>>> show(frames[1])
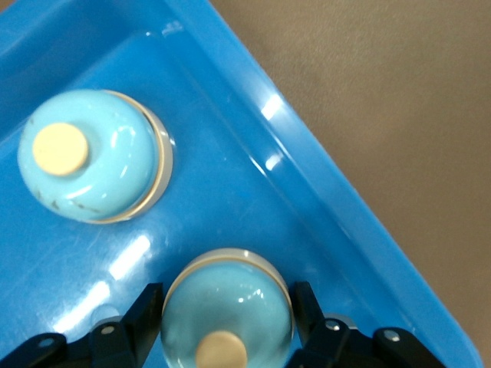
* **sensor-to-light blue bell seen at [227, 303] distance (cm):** 12
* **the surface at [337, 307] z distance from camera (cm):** 15
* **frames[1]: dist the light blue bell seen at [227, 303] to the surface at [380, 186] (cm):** 10
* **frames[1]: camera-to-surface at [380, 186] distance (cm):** 15
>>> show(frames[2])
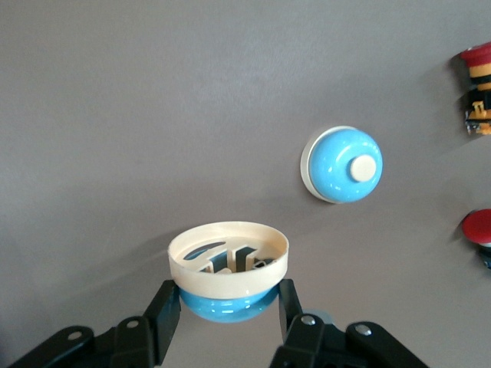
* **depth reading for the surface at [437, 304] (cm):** 30
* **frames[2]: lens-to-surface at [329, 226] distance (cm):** 26
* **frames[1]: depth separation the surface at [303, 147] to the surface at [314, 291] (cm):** 3
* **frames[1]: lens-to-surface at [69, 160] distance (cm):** 11
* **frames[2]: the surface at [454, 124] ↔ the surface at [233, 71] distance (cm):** 21
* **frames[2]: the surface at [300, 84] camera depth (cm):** 24
